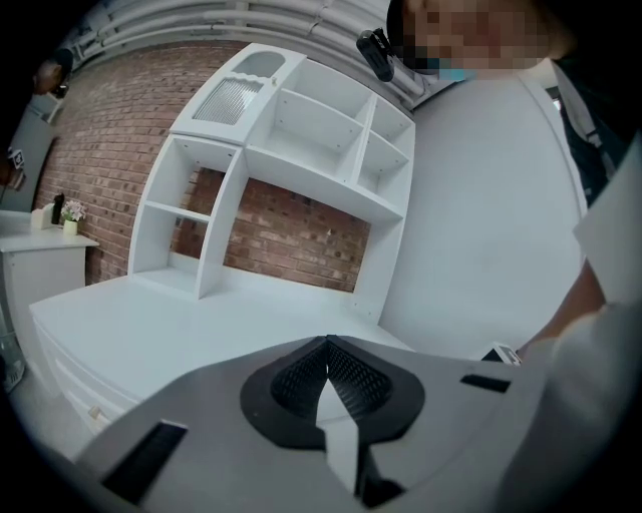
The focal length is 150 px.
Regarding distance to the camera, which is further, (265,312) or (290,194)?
(290,194)

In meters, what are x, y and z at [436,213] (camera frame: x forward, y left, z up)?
(0.783, -0.704, 0.273)

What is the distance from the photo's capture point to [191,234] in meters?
0.605

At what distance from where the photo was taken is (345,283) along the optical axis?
920mm

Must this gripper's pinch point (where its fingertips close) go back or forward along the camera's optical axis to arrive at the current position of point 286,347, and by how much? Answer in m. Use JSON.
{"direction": "back", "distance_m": 0.020}

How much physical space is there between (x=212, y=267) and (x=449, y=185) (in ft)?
4.220

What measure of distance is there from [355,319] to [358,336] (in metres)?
0.178

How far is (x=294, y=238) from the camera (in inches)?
30.96

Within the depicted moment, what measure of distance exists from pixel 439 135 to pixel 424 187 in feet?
1.568

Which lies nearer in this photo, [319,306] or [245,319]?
[245,319]

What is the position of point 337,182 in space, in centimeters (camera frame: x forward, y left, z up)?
(50.8, -5.4, 27.0)

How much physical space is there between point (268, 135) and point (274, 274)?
2.289 ft

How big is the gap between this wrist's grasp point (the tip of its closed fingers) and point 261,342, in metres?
0.298

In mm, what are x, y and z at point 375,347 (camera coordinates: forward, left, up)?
(85, -34, -57)

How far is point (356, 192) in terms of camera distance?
0.545m

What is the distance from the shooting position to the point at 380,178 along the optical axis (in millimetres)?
831

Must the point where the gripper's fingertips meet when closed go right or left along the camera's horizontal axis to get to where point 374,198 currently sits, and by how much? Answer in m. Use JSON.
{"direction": "right", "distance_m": 0.200}

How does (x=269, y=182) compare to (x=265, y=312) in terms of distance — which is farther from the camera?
(x=269, y=182)

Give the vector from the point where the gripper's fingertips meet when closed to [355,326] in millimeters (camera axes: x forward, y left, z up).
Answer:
(462, -126, -222)

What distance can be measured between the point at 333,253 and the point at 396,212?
0.410 m

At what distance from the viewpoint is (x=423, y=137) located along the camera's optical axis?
3.054 ft

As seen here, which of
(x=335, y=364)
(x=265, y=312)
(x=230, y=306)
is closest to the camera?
(x=335, y=364)

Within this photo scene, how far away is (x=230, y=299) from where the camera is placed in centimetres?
48.3

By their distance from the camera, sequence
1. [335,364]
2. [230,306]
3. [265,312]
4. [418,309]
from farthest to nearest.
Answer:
[418,309]
[265,312]
[230,306]
[335,364]

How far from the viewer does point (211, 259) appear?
0.439 metres

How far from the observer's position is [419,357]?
0.213 ft

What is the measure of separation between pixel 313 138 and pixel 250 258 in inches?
27.65
